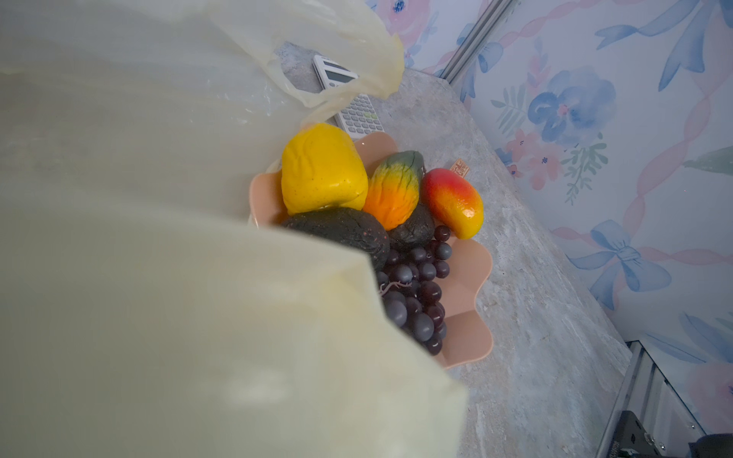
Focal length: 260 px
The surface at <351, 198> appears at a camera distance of 19.7 centimetres.
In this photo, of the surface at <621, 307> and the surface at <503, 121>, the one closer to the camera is the surface at <621, 307>.
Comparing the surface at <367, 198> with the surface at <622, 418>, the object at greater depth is the surface at <622, 418>.
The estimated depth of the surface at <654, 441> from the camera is 38.7 centimetres.
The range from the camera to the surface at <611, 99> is 49.7 centimetres.
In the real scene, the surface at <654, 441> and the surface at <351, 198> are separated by 58.4 centimetres, point to point.
